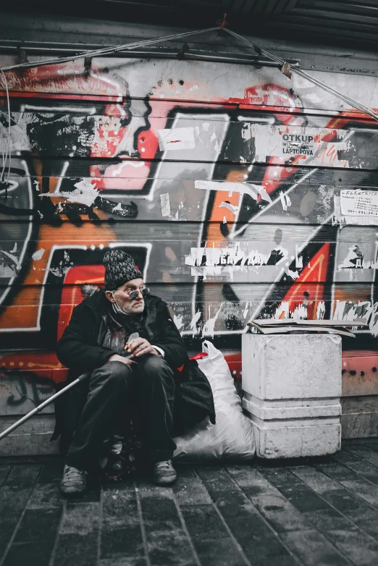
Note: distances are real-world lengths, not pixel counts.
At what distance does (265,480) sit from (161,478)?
625 mm

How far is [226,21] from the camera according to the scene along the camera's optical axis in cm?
326

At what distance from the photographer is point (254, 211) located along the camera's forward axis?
3420mm

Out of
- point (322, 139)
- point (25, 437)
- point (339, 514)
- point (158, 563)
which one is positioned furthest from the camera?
point (322, 139)

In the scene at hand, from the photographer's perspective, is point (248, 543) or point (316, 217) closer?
point (248, 543)

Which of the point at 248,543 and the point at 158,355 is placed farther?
the point at 158,355

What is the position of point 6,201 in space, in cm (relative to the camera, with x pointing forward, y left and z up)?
(309, 132, 59)

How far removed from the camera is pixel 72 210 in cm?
315

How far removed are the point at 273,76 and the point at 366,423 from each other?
9.52ft

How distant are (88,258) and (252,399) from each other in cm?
156

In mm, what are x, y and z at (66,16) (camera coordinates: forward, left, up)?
(3104, 892, 1940)

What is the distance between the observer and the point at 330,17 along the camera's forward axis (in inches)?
128

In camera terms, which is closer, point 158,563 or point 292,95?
point 158,563

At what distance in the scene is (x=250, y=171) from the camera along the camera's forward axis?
343cm

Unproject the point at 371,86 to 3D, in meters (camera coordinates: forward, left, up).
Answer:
(3.62, -1.54, 1.67)

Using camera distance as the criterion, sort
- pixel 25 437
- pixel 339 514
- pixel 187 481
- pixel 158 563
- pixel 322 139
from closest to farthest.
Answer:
pixel 158 563, pixel 339 514, pixel 187 481, pixel 25 437, pixel 322 139

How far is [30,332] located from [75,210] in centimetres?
95

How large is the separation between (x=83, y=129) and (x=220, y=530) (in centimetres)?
274

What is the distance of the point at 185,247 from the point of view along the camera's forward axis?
3305mm

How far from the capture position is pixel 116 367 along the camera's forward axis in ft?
8.15

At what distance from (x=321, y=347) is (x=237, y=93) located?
2069mm

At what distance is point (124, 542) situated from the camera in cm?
184

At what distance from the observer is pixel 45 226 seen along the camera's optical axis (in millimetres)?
3121
